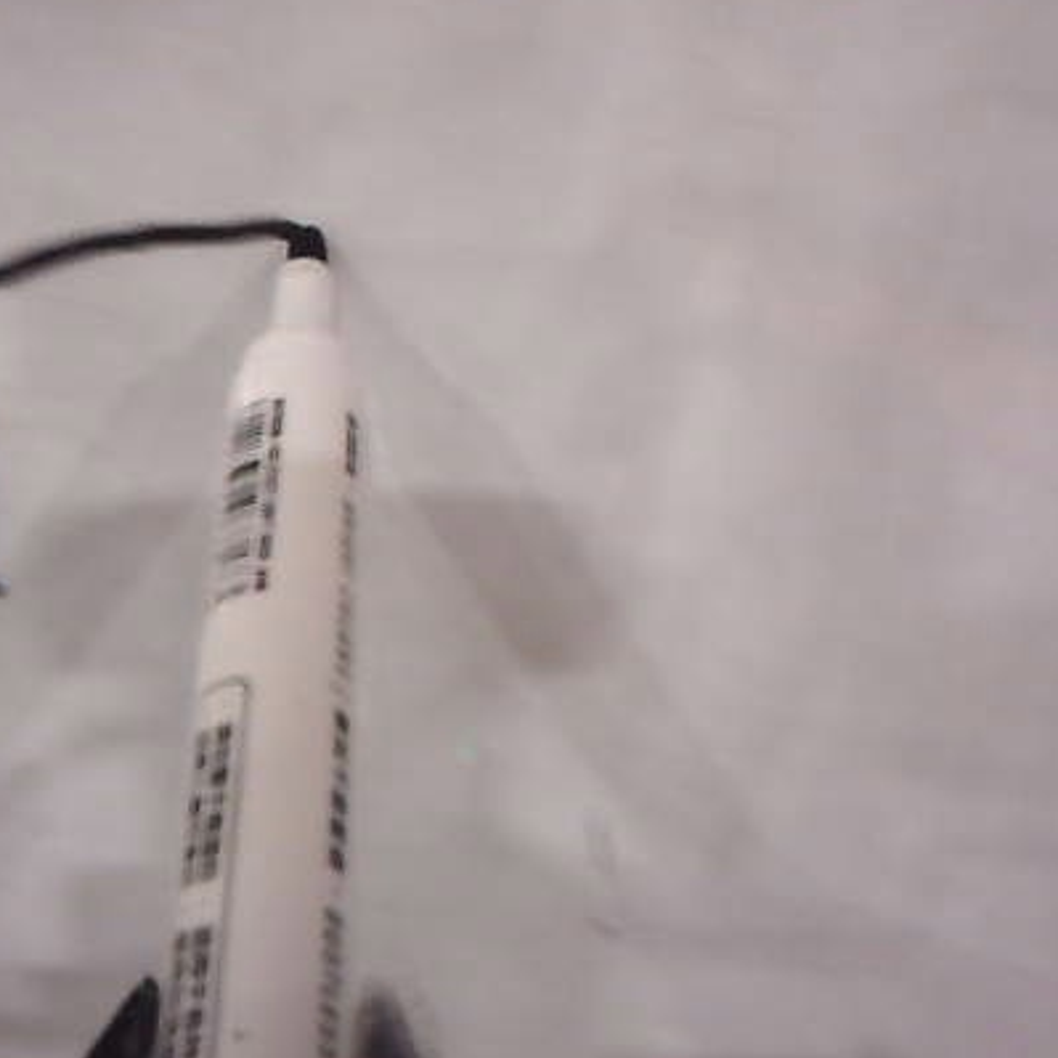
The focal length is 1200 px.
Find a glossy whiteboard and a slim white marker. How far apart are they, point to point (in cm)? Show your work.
Glossy whiteboard: at (775, 452), depth: about 15.4 cm
Slim white marker: at (266, 717), depth: about 10.3 cm
Difference in the image plane: about 6.6 cm
Depth difference = 15.4 - 10.3 = 5.1 cm
Total distance = sqrt(difference in the image plane^2 + depth difference^2) = sqrt(6.6^2 + 5.1^2) = 8.3 cm
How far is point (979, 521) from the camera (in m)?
0.156
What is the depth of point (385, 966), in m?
0.196
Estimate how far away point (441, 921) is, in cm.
19.1
